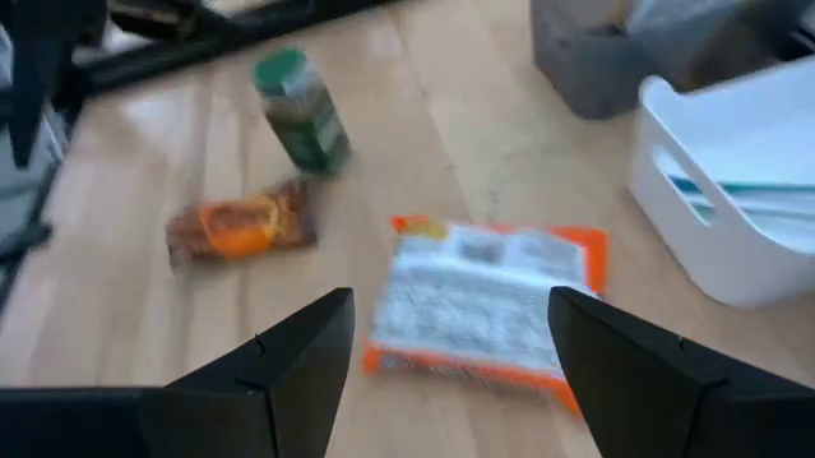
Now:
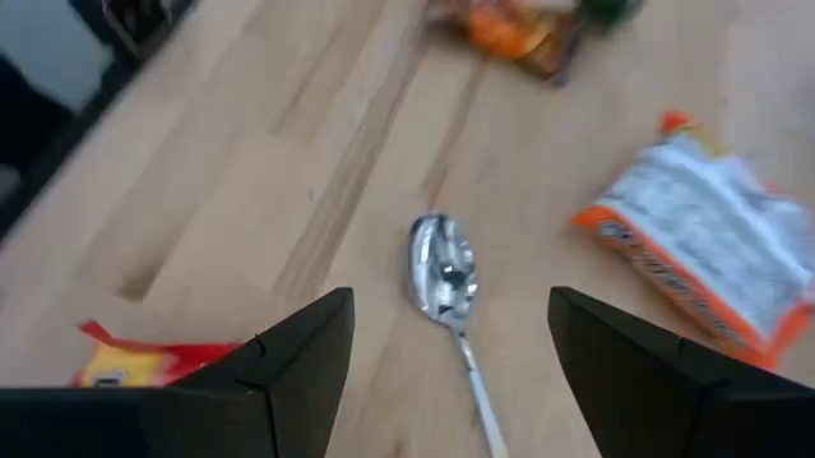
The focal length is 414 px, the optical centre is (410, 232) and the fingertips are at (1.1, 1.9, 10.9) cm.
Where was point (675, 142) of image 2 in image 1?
[404, 245]
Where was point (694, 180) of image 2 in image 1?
[428, 274]
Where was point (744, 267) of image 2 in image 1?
[509, 320]
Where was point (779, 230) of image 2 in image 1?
[530, 260]
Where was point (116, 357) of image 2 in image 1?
out of view
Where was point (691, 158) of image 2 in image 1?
[422, 253]
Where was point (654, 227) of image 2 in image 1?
[418, 339]
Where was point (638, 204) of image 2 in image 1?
[395, 325]
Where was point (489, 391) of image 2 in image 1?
out of view
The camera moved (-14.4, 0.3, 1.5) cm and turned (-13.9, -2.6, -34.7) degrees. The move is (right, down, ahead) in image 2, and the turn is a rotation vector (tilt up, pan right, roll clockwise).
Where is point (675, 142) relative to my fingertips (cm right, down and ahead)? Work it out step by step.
Match in image 1: (404, 245)
Lens distortion: small
With the camera's turn undone = (404, 245) rotated by (13.9, 2.6, 34.7) degrees = (445, 149)
Shift in x = 445 - 675 = -230 px
Pixels from centre = 445 - 410 = 35 px
Depth = (focal length * move right - pixels from centre * move ahead) / shift = (414 * (-14.4) - 35 * 1.5) / (-230) = (-5961.6 - 52.5) / (-230) = -6014.1 / (-230) = 26.1 cm
Right of the camera ≈ 16.9 cm
Down from the camera ≈ -5.7 cm
Offset = (right, down, depth) - fingertips = (16.9, -5.7, 26.1) - (1.1, 1.9, 10.9) = (15.8, -7.6, 15.2) cm
Between the fingers? no
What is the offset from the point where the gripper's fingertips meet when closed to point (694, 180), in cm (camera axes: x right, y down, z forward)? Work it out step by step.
Match in image 1: (428, 274)
Lens distortion: small
With the camera's turn undone = (428, 274) rotated by (13.9, 2.6, 34.7) degrees = (448, 187)
Shift in x = 448 - 694 = -246 px
Pixels from centre = 448 - 410 = 38 px
Depth = (focal length * move right - pixels from centre * move ahead) / shift = (414 * (-14.4) - 38 * 1.5) / (-246) = (-5961.6 - 57) / (-246) = -6018.6 / (-246) = 24.5 cm
Right of the camera ≈ 17.0 cm
Down from the camera ≈ -3.1 cm
Offset = (right, down, depth) - fingertips = (17.0, -3.1, 24.5) - (1.1, 1.9, 10.9) = (15.9, -5.0, 13.6) cm
Between the fingers? no
